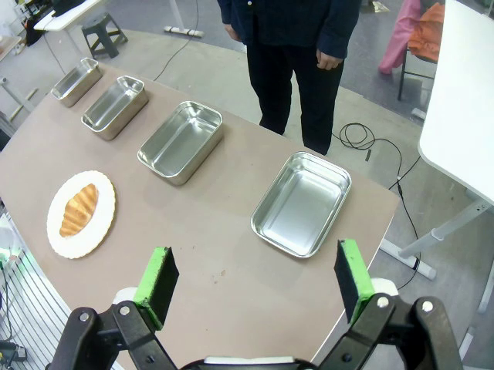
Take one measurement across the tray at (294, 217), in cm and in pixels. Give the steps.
True size ≈ 13.3 cm
Edges: (270, 187), (334, 220)
Size in pixels = √((334 - 270)² + (220 - 187)²) = 72 px
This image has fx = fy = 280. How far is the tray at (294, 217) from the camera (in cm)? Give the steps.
Distance from the camera = focal length × true size / size in pixels = 280 × 13.3 / 72 = 51.7 cm
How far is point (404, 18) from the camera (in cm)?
133.0
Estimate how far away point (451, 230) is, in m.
0.793
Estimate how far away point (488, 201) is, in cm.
49.3
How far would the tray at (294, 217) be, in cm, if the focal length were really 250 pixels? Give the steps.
Distance from the camera = focal length × true size / size in pixels = 250 × 13.3 / 72 = 46.2 cm
